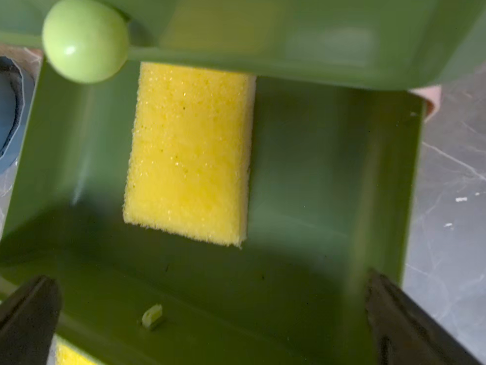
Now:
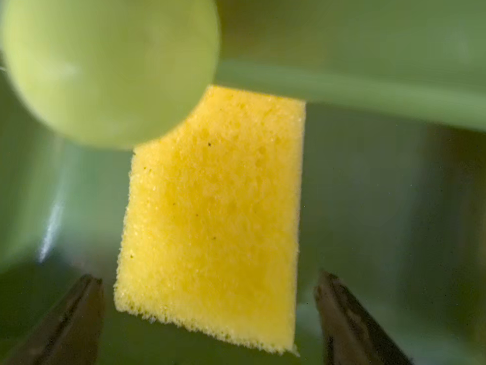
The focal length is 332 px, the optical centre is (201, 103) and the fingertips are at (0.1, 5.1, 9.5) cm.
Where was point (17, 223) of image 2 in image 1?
[61, 170]
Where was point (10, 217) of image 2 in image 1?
[56, 165]
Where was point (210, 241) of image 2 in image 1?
[184, 173]
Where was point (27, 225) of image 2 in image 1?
[67, 173]
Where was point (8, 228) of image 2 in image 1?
[55, 172]
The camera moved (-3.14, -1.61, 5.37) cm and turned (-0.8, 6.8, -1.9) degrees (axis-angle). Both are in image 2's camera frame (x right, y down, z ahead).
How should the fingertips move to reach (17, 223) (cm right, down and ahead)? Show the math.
Match in image 1: (61, 170)
Lens distortion: small
Without the rotation = (61, 170) rotated by (0.8, -6.8, 1.9) degrees = (10, 163)
Parallax in y = 163 − 223 = -60 px
Pixels from centre = 163 − 103 = 60 px
Depth = (focal length × move down − pixels from centre × move ahead) ÷ parallax = (332 × (-1.61) − 60 × 5.37) ÷ (-60) = (-534.52 − 322.2) ÷ (-60) = -856.72 ÷ (-60) = 14.3 cm
Right of the camera ≈ -7.9 cm
Down from the camera ≈ 4.8 cm
From the fingertips = (right, down, depth) − fingertips = (-7.9, 4.8, 14.3) − (0.1, 5.1, 9.5) = (-8.0, -0.3, 4.8) cm
Is that point where the fingertips would close? no
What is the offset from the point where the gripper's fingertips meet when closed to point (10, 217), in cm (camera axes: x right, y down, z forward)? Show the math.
Match in image 1: (56, 165)
Lens distortion: small
Without the rotation = (56, 165) rotated by (0.8, -6.8, 1.9) degrees = (5, 158)
Parallax in y = 158 − 217 = -59 px
Pixels from centre = 158 − 103 = 55 px
Depth = (focal length × move down − pixels from centre × move ahead) ÷ parallax = (332 × (-1.61) − 55 × 5.37) ÷ (-59) = (-534.52 − 295.35) ÷ (-59) = -829.87 ÷ (-59) = 14.1 cm
Right of the camera ≈ -8.1 cm
Down from the camera ≈ 4.5 cm
From the fingertips = (right, down, depth) − fingertips = (-8.1, 4.5, 14.1) − (0.1, 5.1, 9.5) = (-8.2, -0.6, 4.6) cm
Is that point where the fingertips would close? no
